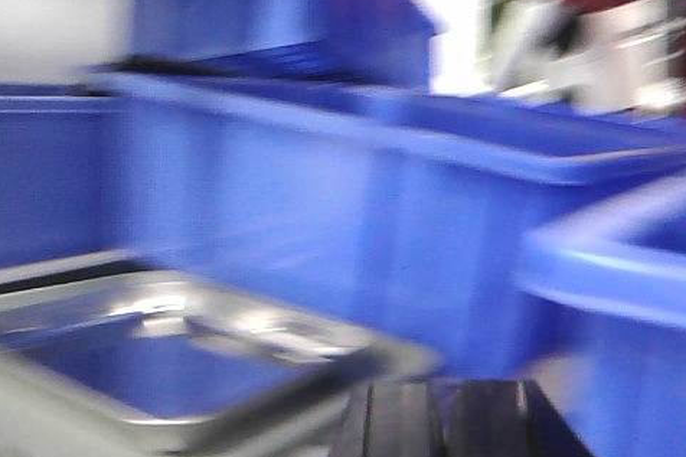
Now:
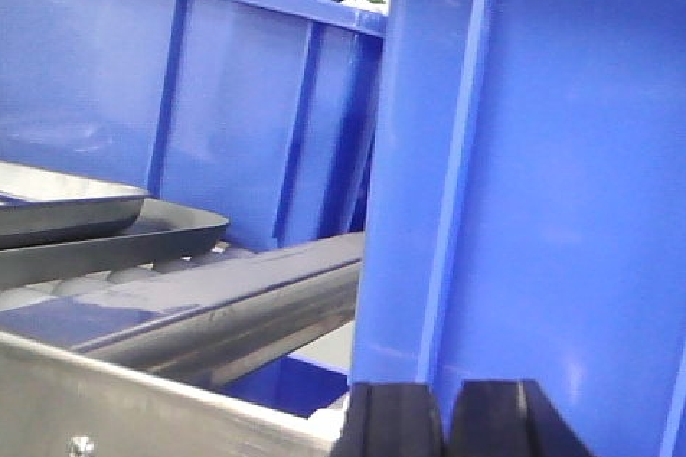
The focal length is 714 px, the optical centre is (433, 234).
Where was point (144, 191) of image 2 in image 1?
[363, 329]
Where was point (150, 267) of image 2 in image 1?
hidden
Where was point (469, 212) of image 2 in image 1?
out of view
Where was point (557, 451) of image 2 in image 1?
on the gripper
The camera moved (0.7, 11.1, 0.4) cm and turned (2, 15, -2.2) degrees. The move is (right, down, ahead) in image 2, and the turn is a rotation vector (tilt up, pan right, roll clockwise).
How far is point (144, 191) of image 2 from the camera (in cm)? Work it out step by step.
Same point in image 1: (363, 329)
Lens distortion: small
Without the rotation = (363, 329) rotated by (-2, -15, 2.2) degrees = (159, 355)
Shift in y = 355 - 191 = 164 px
Pixels from centre = 355 - 234 = 121 px
Depth = (focal length · move down - pixels from centre · move ahead) / shift = (714 · 11.1 - 121 · 0.4) / 164 = (7925.4 - 48.4) / 164 = 7877 / 164 = 48.0 cm
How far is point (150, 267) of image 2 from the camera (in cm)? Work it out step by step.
Same point in image 1: hidden, so can't triangulate
Depth by eye ≈ 43.1 cm
